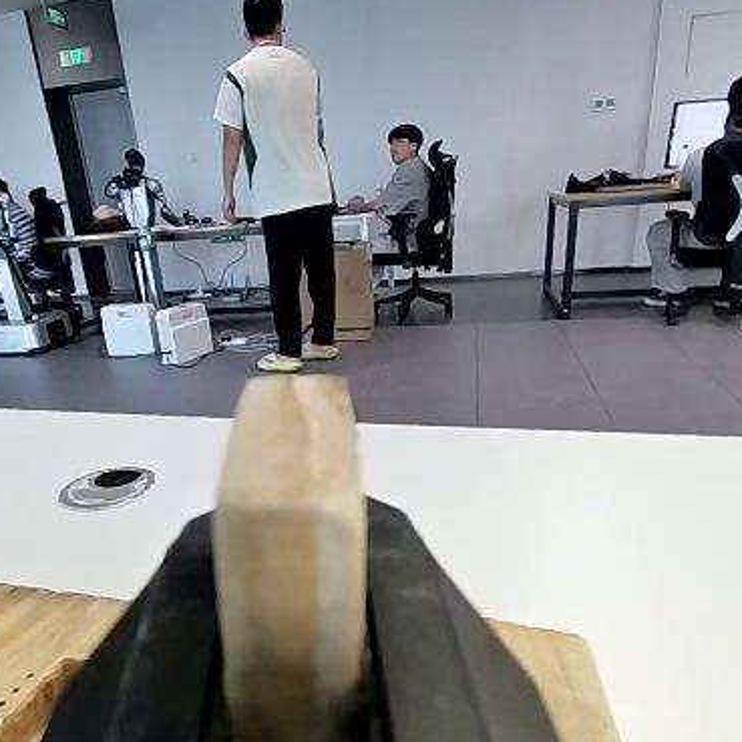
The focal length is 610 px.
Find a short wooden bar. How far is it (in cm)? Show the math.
Pixel: (290, 515)
Opposite edges: (219, 626), (366, 624)
Apparent size = √((366 − 219)² + (626 − 624)²) = 147 px
Physical size ≈ 1.5 cm
Distance = focal length × physical size ÷ apparent size = 610 × 1.5 ÷ 147 = 6.2 cm
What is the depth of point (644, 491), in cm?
31.5
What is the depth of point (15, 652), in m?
0.215
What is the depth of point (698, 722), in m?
0.191
